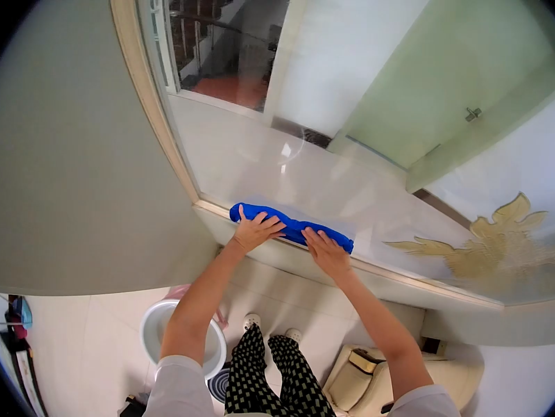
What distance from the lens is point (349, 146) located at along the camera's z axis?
4.948ft

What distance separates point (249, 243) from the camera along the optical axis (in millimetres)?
498

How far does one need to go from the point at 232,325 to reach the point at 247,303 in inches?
6.85

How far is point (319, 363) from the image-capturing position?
1.164 m

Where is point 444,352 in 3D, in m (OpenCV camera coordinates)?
(1.432, 1.265, 1.104)

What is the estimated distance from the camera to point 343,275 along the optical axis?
0.430 m

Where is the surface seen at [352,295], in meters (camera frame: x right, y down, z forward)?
(0.155, 0.182, 0.402)

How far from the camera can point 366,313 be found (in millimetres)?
367

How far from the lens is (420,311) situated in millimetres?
1371

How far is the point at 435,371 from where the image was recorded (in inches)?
22.56

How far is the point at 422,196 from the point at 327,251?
1.580 metres

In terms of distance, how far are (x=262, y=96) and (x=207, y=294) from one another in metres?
1.421

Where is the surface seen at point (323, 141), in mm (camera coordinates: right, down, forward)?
(337, -491, 1496)

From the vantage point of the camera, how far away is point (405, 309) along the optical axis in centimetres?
136.7

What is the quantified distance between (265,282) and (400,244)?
3.460ft

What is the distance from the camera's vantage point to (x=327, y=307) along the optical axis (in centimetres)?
129.4
